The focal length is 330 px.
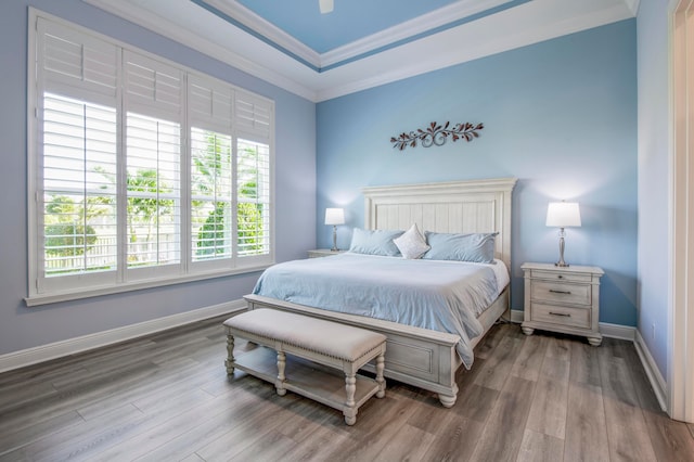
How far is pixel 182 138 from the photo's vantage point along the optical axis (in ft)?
12.3

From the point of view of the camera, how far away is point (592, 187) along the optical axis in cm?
348

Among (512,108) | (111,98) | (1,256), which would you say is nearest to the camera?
(1,256)

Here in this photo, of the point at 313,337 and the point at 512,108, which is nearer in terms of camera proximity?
the point at 313,337

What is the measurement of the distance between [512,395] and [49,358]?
372 cm

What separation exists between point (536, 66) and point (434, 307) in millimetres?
3210

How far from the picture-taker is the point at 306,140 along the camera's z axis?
18.0 feet

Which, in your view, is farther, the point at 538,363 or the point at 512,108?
the point at 512,108

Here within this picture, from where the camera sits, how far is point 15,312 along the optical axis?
268 centimetres

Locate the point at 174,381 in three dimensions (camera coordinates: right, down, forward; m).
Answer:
(-1.30, 1.13, 2.47)

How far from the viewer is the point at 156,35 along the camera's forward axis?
11.4 ft

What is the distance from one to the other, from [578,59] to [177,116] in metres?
4.40

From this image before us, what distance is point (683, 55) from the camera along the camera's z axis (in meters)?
1.96

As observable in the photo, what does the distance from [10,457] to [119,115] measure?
2.78 meters

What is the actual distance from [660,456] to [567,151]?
9.52ft

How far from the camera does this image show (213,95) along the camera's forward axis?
404 cm

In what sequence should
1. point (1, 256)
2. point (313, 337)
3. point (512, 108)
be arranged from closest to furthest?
1. point (313, 337)
2. point (1, 256)
3. point (512, 108)

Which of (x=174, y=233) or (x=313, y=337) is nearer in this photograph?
(x=313, y=337)

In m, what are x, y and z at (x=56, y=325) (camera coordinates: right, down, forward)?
(-2.53, 0.83, 2.88)

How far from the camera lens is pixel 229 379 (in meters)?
2.50

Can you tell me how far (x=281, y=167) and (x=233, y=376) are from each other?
10.7 ft

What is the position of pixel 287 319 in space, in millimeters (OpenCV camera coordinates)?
(-446, 666, 2486)

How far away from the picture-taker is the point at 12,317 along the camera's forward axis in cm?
266
